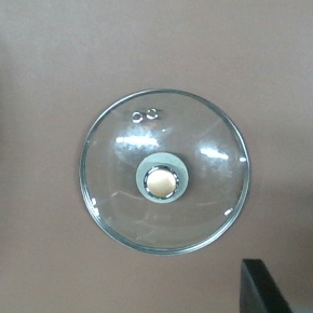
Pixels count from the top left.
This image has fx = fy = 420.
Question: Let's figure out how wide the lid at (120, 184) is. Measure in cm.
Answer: 24.3 cm

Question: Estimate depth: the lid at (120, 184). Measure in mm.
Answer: 604 mm

